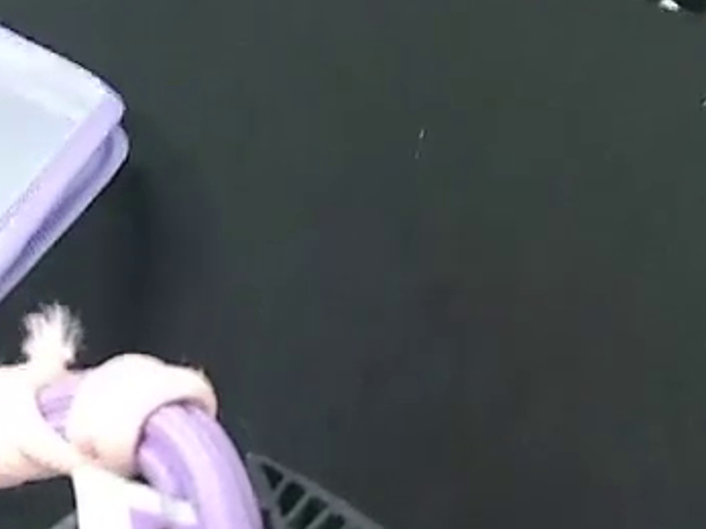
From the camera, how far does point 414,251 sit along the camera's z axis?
0.327 meters

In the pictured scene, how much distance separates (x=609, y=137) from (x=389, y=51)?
9.1 centimetres

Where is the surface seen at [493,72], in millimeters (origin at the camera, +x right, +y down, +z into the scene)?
(55, -75, 376)

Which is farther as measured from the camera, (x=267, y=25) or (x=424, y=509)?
(x=267, y=25)

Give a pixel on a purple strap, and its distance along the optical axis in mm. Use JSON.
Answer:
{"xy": [224, 519], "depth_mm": 109}

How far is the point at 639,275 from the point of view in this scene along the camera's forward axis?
0.338m

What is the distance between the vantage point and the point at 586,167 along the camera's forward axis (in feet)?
1.178

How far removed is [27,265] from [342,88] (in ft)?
0.451

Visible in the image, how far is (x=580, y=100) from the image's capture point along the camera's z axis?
1.232 ft

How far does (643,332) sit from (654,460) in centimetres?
4.6

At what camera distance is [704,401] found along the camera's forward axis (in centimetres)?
31.7

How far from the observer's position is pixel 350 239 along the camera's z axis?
0.325 m

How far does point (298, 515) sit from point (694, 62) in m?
0.335

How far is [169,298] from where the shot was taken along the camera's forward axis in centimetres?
30.2

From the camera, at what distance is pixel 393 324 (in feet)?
1.021

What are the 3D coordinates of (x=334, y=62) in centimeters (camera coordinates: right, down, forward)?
(-0.7, -7.8, 36.5)
